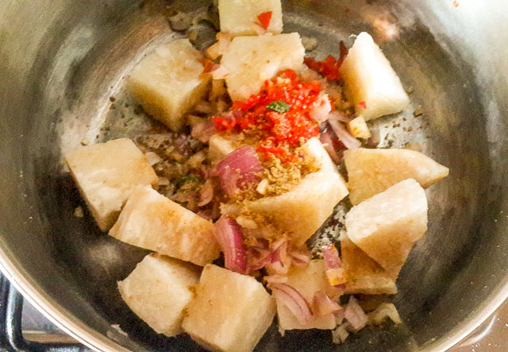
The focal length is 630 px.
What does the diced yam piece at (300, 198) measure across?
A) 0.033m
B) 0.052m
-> A)
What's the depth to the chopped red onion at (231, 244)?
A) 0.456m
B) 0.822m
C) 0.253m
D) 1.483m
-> C)
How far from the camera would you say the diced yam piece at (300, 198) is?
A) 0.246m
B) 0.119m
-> A)
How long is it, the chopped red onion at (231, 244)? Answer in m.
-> 0.024m.
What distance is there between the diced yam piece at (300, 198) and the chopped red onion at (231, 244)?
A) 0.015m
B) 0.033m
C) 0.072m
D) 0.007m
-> B)
